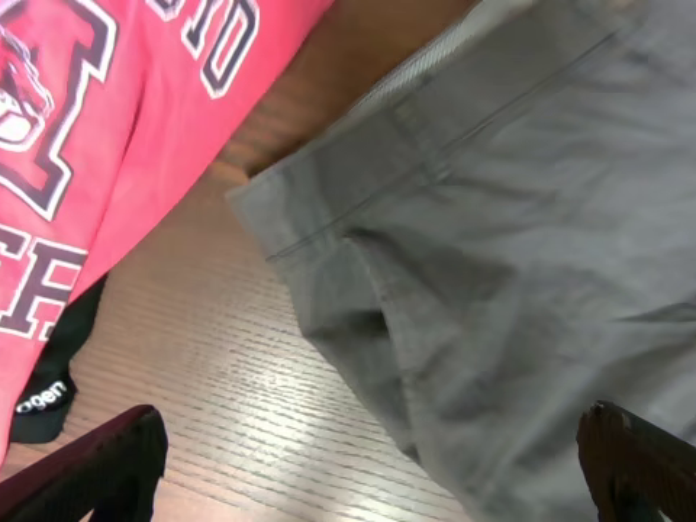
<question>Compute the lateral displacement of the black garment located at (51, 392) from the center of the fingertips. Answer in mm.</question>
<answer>left by 172 millimetres</answer>
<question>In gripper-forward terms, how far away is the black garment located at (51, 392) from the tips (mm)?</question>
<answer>123 millimetres</answer>
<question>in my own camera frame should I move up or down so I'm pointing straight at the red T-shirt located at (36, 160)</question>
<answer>up</answer>
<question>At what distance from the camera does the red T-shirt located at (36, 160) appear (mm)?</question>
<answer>231 millimetres</answer>
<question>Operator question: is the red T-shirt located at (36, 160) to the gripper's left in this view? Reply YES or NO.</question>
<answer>YES</answer>
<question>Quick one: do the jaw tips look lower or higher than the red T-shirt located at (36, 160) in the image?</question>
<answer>lower</answer>
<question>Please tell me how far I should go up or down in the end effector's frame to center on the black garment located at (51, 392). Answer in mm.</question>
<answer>down by 100 millimetres</answer>
